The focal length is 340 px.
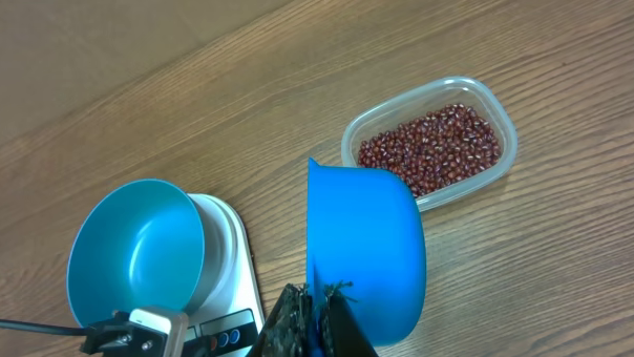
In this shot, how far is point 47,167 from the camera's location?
0.57 m

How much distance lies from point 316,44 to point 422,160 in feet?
0.84

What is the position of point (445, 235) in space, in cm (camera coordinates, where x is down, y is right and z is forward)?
(6.2, 14.0, 36.8)

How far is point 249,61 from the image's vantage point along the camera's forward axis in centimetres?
52.5

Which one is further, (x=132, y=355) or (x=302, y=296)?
(x=132, y=355)

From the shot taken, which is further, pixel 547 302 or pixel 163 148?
pixel 163 148

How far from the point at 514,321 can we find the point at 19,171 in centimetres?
77.2

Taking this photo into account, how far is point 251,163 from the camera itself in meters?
0.47

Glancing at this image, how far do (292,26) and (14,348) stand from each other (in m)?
0.61

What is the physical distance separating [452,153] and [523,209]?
101 mm

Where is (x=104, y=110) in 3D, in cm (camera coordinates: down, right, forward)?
(-11.5, -36.1, 58.0)

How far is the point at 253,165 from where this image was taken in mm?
464

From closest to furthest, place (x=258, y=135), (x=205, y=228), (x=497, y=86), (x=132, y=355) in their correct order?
(x=132, y=355), (x=205, y=228), (x=497, y=86), (x=258, y=135)

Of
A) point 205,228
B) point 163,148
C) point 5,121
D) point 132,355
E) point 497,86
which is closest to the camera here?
point 132,355

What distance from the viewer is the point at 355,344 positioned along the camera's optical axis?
0.201 ft

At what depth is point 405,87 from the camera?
0.44 m

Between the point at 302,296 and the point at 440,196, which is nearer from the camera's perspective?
the point at 302,296

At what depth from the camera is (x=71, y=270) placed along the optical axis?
365 mm

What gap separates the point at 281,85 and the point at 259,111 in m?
0.05

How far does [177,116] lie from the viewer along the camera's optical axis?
53.0 centimetres

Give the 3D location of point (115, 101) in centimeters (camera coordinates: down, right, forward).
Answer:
(-13.1, -34.0, 57.8)

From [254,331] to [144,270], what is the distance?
157mm

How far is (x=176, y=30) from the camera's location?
1.737ft
